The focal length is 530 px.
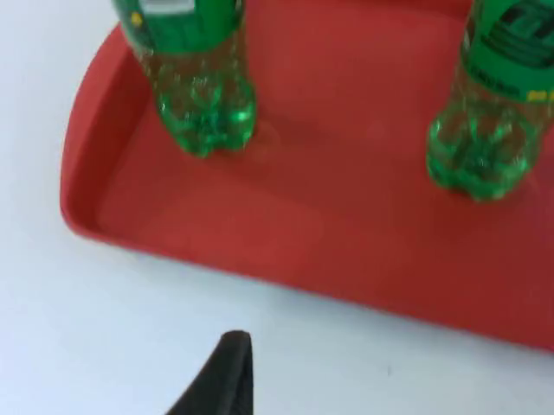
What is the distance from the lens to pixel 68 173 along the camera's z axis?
0.326 meters

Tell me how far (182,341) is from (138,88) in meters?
0.176

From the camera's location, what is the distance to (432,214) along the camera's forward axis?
0.321 meters

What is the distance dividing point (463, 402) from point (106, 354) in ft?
0.631

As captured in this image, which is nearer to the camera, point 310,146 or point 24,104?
point 310,146

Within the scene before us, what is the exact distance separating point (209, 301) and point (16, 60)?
248 mm

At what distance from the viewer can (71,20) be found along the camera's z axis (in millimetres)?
419

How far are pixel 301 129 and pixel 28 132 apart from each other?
0.618 feet

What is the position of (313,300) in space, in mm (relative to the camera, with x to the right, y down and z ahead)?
(22, 45, 303)

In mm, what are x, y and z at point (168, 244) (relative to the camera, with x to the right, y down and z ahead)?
(-64, 13, 316)

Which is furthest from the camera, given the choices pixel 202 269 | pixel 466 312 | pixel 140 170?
pixel 140 170

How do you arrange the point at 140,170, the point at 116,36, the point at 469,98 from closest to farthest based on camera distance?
the point at 469,98 → the point at 140,170 → the point at 116,36

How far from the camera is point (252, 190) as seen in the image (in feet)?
1.095

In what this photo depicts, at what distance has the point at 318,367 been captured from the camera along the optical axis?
0.936 feet

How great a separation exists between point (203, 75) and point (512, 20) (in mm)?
150

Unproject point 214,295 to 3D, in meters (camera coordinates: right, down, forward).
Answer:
(-0.036, 0.042, 0.307)

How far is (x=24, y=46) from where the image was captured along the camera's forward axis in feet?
1.338

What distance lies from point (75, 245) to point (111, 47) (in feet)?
0.458

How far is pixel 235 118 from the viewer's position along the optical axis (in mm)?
324

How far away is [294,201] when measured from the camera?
1.079ft

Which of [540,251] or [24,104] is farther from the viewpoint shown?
[24,104]

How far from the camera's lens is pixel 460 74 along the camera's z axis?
0.260 m

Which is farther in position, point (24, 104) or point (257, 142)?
point (24, 104)
